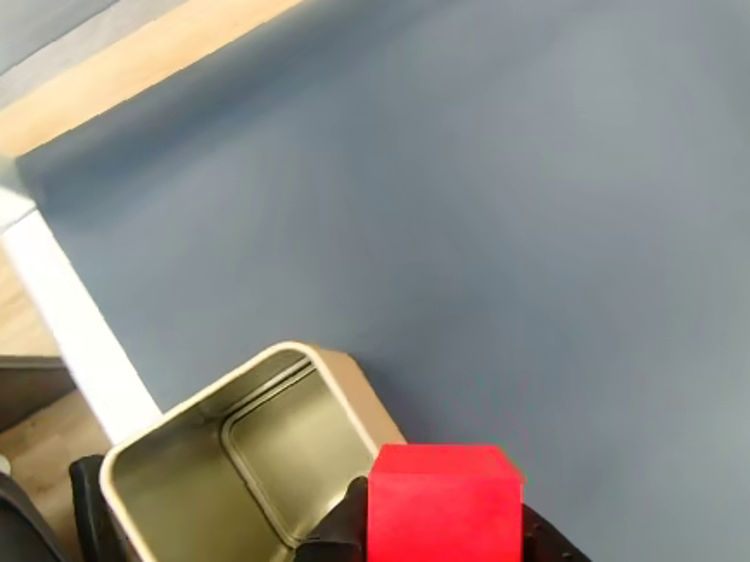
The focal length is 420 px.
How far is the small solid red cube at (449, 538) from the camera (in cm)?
9.9
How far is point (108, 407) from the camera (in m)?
0.194
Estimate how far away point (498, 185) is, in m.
0.199
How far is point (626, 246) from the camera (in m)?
0.199
